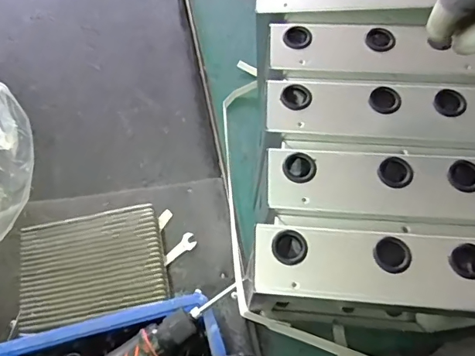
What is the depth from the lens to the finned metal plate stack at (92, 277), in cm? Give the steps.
Edge pixels: (19, 284), (164, 254)
Real span parallel to the image plane: about 20.4 cm
Span in pixels = sqrt((164 - 19)^2 + (284 - 254)^2) = 148 px
Focal length: about 460 px
Depth = focal length * real span / span in pixels = 460 * 20.4 / 148 = 63.4 cm
